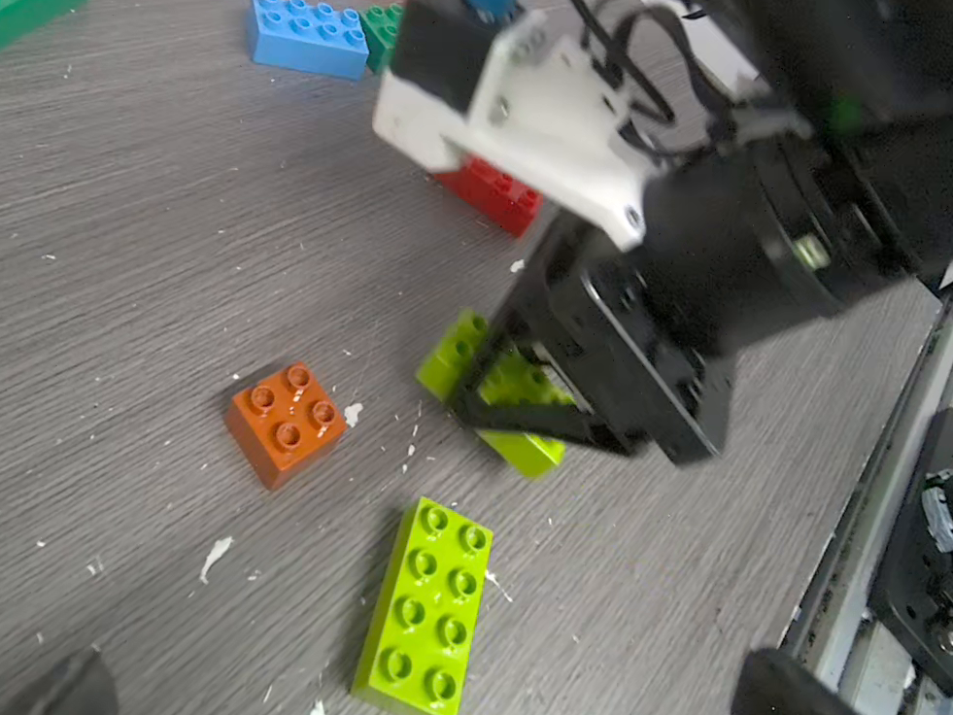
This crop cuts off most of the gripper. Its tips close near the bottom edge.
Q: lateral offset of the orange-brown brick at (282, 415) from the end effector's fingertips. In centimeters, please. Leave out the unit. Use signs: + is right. -4.8
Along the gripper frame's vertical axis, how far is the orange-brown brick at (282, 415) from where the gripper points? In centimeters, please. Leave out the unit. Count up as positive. -4.9
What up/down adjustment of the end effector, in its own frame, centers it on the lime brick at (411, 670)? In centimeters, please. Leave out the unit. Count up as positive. -10.0
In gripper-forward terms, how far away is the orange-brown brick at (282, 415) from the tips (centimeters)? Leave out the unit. 13.7
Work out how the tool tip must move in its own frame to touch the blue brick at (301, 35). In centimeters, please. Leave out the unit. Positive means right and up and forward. (-6.1, 5.8, 32.5)
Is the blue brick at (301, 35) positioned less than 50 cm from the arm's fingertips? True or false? true
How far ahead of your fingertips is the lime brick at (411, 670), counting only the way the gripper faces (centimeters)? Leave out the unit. 7.7
